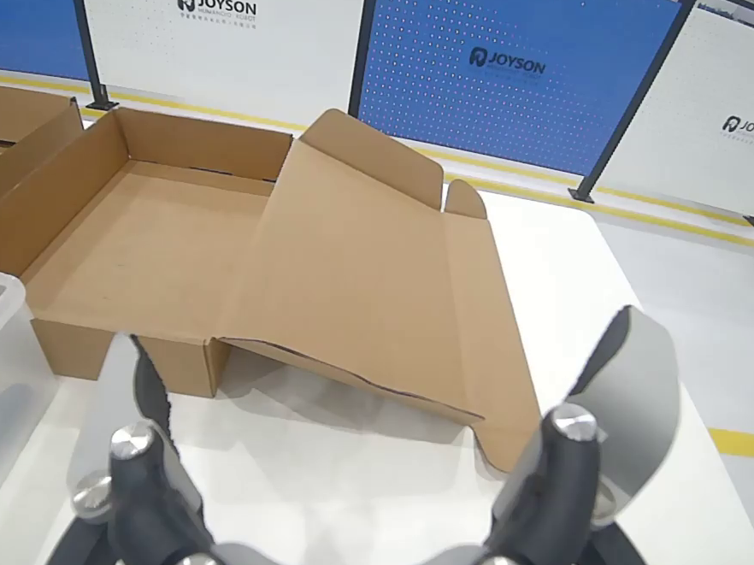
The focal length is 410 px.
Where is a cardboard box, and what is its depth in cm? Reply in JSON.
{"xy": [161, 231], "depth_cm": 42.5}
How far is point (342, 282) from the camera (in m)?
0.34
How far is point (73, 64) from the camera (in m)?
2.21
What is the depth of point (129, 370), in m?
0.10
